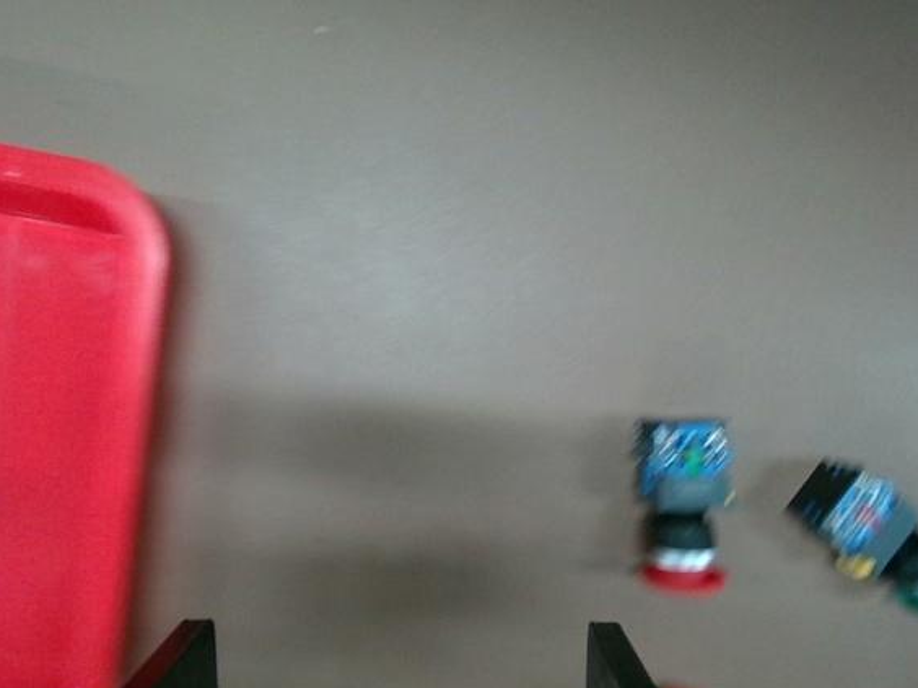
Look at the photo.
(1) What distance along the pointing axis separates the jaws from the red tray located at [41, 251]? [centimeters] Round it.
Solution: 12 centimeters.
(2) How far sideways must you move the gripper to be aligned with the red tray located at [41, 251]? [centimeters] Round it.
Solution: 17 centimeters to the left.
(3) To aim at the red tray located at [41, 251], must I shift up or down in what my camera sees?
Solution: Up.
